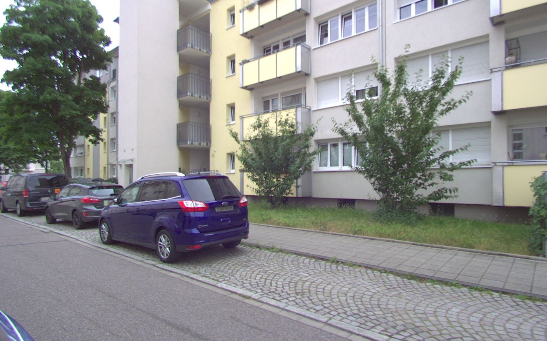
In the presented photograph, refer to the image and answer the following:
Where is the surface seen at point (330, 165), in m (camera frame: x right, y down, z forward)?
(2.55, -0.20, 14.58)

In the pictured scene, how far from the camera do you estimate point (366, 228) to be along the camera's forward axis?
8362 millimetres

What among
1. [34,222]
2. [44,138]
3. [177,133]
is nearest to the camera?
[34,222]

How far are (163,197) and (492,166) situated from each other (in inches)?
403

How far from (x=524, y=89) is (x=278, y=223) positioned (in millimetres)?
7922

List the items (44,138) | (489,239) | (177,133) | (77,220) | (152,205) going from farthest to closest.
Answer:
(44,138) → (177,133) → (77,220) → (489,239) → (152,205)

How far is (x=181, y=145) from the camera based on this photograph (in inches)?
747

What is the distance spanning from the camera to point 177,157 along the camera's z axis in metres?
19.3

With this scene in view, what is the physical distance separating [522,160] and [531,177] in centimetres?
169

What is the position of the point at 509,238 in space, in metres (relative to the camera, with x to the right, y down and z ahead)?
(5.06, 1.41, 6.95)

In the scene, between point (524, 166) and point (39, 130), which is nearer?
point (524, 166)

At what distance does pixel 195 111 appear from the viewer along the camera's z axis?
21.6m

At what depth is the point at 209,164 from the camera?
22373 millimetres

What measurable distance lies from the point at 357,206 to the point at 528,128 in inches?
246

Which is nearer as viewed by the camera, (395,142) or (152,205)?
(152,205)

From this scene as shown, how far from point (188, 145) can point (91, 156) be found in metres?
26.5

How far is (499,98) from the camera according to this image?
956 cm

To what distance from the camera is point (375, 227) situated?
8.69 metres

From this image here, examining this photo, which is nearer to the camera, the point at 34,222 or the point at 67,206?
the point at 67,206

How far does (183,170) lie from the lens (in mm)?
21592

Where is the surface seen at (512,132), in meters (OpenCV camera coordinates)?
(7.76, -1.21, 10.54)

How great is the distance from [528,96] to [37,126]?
99.8 ft

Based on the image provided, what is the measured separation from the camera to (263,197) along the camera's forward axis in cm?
1242
